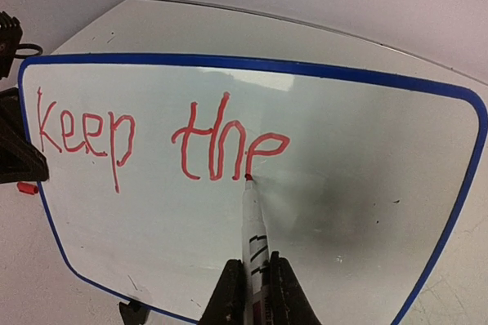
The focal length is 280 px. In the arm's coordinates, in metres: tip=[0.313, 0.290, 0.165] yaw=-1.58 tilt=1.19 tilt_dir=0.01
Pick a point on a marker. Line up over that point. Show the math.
Marker: pixel (252, 218)
Where the gripper would land: (262, 270)
Error right in the picture: about -0.004 m
Error up in the picture: about 0.024 m
Picture right, in the arm's axes = (cos(yaw), sin(yaw)) = (cos(-1.58), sin(-1.58)) = (-0.009, -1.000)
Picture up, in the arm's axes = (-sin(yaw), cos(yaw)) = (1.000, -0.009)
Move = error right * picture right + error up * picture up = -0.004 * (-0.009, -1.000) + 0.024 * (1.000, -0.009) = (0.024, 0.004) m
Goal = tip + move = (0.313, 0.290) + (0.024, 0.004) = (0.337, 0.294) m
Distance to move = sqrt(0.024^2 + 0.004^2) = 0.024 m
Lined up already (within 0.02 m)? 0.024 >= 0.02, so no
